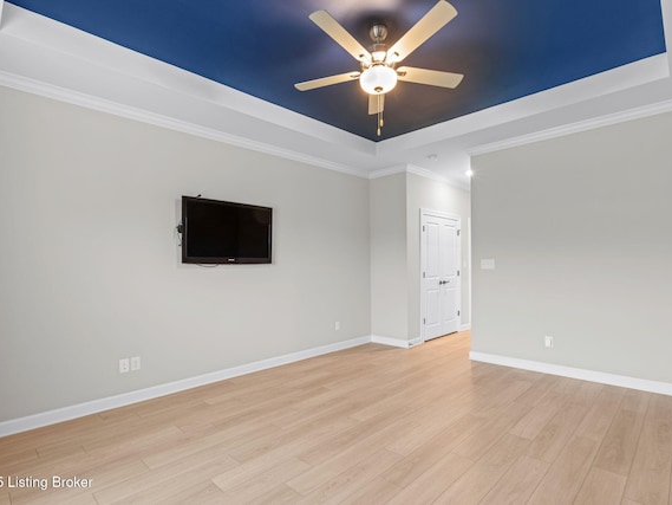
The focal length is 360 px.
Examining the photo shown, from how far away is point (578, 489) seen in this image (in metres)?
2.01

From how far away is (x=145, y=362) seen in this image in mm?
3363

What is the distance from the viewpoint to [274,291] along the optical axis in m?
4.42

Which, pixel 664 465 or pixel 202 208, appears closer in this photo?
pixel 664 465

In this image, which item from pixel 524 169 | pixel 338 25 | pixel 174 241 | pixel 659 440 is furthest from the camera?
pixel 524 169

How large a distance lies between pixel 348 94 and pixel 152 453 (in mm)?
3320

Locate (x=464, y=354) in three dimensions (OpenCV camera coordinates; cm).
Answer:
(173, 136, 486)

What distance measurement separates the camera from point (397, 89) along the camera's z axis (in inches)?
133

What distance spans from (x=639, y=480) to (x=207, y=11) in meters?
3.85

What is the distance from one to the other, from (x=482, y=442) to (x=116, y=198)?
11.6 ft

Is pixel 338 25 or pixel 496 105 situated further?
pixel 496 105

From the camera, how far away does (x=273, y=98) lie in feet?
11.7

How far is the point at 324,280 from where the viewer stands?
502 cm

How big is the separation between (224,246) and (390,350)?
2.72 metres

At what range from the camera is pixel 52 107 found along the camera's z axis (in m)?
2.93

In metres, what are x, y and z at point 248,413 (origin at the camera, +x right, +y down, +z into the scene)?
(-0.73, 1.35, 3.05)

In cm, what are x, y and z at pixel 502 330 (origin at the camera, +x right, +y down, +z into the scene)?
(202, 94, 437)

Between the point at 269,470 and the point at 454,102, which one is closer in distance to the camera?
the point at 269,470

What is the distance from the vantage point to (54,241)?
2.91m

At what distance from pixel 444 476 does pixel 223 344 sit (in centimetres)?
259

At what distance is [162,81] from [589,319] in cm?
462

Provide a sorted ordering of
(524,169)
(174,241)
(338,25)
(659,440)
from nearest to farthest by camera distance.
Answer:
(338,25), (659,440), (174,241), (524,169)

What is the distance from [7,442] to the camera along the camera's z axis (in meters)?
2.59
